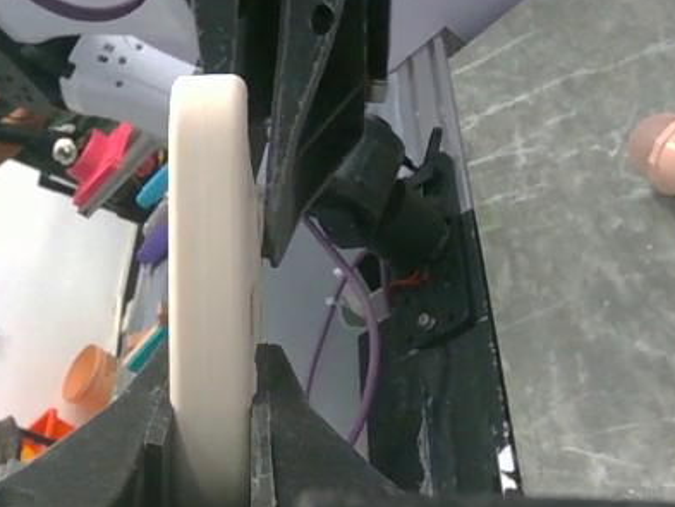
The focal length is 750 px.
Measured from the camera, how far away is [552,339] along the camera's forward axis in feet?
1.68

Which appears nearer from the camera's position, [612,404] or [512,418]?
[612,404]

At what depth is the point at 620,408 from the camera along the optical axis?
1.480 ft

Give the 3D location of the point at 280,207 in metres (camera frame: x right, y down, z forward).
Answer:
(-0.019, -0.015, 0.242)

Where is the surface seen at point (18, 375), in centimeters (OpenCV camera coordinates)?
(-117.2, 44.7, 261.1)

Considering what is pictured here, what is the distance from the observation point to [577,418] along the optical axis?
1.531 feet

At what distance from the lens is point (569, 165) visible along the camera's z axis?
1.922ft

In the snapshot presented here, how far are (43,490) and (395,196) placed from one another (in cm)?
53.5

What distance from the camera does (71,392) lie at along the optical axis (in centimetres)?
268.8

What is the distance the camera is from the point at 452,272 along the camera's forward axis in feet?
1.98

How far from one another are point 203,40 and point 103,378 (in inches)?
107.11

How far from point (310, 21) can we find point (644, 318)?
1.050 ft

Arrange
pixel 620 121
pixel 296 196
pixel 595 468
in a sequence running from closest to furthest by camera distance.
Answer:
pixel 296 196 < pixel 595 468 < pixel 620 121

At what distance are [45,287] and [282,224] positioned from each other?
2.88 meters

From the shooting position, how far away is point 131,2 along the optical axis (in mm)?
411

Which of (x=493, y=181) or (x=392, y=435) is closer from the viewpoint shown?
(x=392, y=435)

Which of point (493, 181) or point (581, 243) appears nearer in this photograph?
point (581, 243)

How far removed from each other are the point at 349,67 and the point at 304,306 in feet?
1.61

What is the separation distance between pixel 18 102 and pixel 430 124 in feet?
1.29

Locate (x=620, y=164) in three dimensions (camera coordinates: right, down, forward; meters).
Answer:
(0.198, -0.063, 0.551)

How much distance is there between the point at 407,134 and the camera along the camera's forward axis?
773 millimetres

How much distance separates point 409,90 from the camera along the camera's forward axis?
32.14 inches

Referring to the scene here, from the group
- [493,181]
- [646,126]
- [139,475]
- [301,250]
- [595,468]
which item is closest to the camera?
[139,475]
